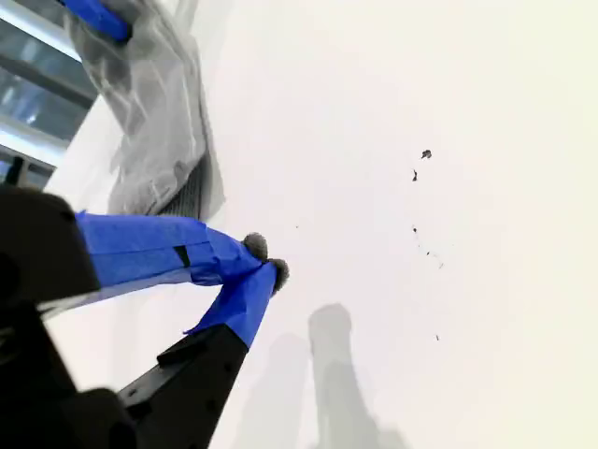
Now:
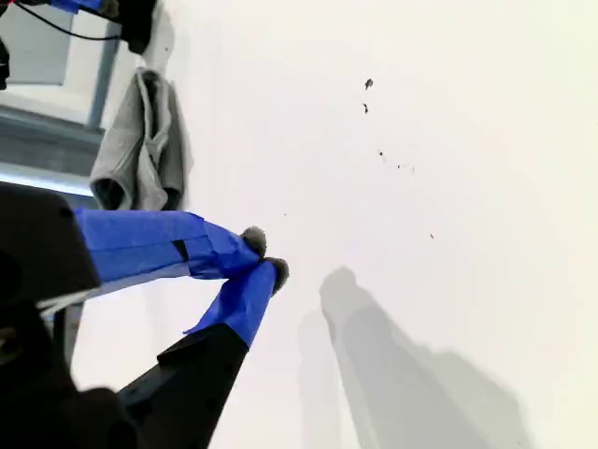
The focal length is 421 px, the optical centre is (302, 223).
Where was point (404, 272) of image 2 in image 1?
[396, 348]
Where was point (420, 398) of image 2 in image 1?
out of view
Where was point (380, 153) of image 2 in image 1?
[414, 229]
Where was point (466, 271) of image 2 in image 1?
[454, 379]
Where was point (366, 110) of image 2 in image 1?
[414, 179]
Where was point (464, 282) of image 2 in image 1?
[449, 387]
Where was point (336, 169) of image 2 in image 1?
[365, 218]
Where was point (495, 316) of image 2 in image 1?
[465, 430]
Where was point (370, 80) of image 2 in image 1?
[428, 152]
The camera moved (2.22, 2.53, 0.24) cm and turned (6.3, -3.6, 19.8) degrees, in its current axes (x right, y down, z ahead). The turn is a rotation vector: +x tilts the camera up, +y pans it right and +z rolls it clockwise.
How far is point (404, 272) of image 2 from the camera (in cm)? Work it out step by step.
Same point in image 1: (396, 348)
Lens distortion: small
With the camera's turn undone = (396, 348) rotated by (-6.3, 3.6, -19.8) degrees = (475, 355)
Parallax in y = 355 - 272 = 83 px
Pixels from centre = 355 - 223 = 132 px
Depth = (focal length * move down - pixels from centre * move ahead) / parallax = (421 * 2.53 - 132 * 0.24) / 83 = (1065.13 - 31.68) / 83 = 1033.45 / 83 = 12.5 cm
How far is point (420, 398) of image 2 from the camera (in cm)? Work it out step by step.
Same point in image 1: out of view, so can't triangulate
Depth ≈ 11.7 cm
